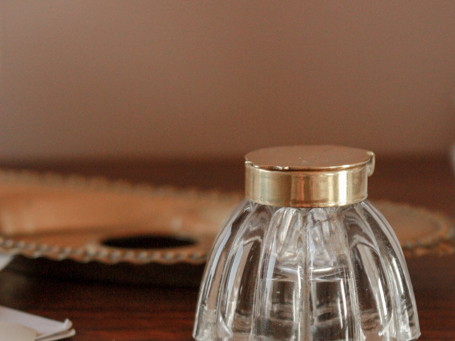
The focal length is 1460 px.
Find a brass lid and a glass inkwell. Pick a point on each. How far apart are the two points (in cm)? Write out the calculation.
Brass lid: at (308, 175), depth: about 39.8 cm
Glass inkwell: at (305, 265), depth: about 41.1 cm
Gap in the image plane: about 2.4 cm
Depth gap = 41.1 - 39.8 = 1.3 cm
Total distance = sqrt(gap in the image plane^2 + depth gap^2) = sqrt(2.4^2 + 1.3^2) = 2.7 cm
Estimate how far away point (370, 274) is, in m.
0.418
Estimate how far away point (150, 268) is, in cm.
47.5
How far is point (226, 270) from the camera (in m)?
0.420
